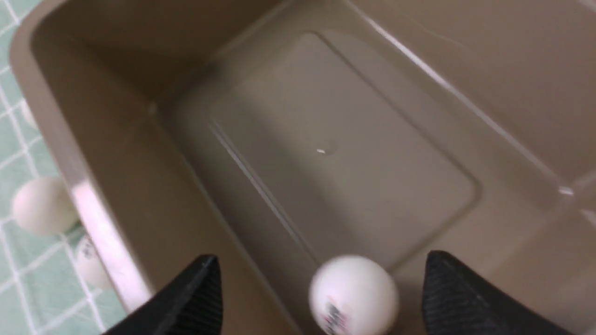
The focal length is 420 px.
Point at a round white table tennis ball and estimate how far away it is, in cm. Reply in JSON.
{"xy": [44, 211], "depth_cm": 26.9}
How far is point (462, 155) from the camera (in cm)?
24.8
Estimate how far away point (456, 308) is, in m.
0.094
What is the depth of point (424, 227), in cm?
23.7
